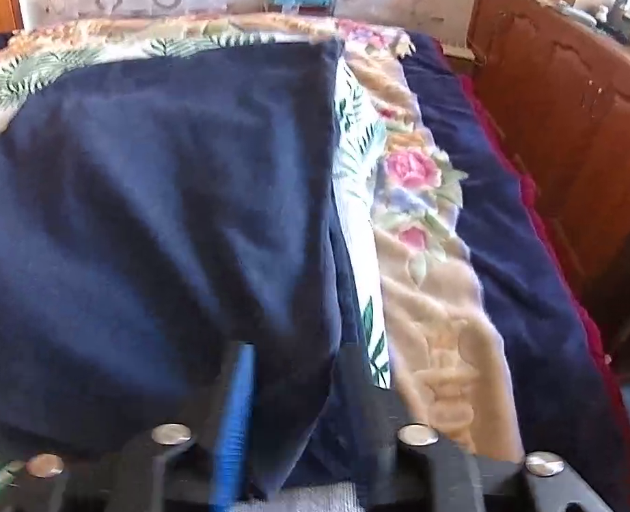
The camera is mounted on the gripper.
**Is the floral blanket at (426, 275) less than 900 mm away from where the picture was taken? Write 1 for yes and 0 for no.**
1

**Do you think the dark blue blanket at (522, 261) or the wooden cabinet at (583, 111) is closer to the camera?**
The dark blue blanket

**How far is point (605, 233) from where the picture was taken? A rough figure will do.**
1034 mm

**Estimate the distance from the camera to point (558, 304). A rough figure will do.**
547 mm

**What is the distance between the camera and point (457, 394)? A rough figure will do.**
456 mm

**How far into the scene is point (379, 12), counting from the camera? A rough figure will do.**
1818 mm

